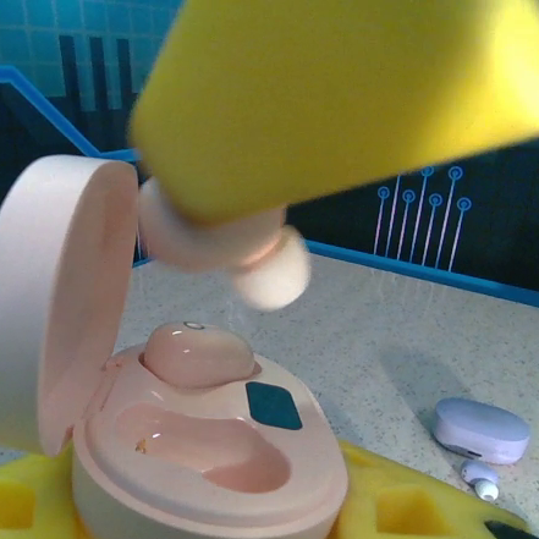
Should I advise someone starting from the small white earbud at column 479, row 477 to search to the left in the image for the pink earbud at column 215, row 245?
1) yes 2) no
1
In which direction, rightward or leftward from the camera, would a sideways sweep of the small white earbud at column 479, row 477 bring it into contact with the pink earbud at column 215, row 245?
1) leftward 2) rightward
1
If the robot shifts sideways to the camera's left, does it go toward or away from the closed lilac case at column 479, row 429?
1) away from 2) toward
1
